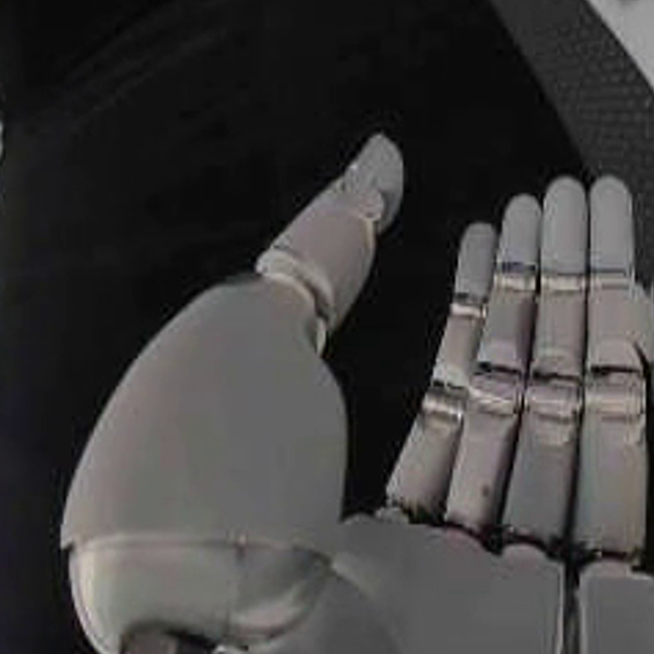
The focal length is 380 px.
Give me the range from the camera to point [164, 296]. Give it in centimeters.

roughly 80.7 centimeters

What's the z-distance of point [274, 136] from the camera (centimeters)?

roughly 84.5 centimeters

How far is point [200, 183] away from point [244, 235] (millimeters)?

roughly 197 millimeters

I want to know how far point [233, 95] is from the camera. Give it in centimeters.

roughly 92.5 centimeters

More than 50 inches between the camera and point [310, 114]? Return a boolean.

false

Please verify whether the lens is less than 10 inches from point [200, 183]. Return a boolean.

false

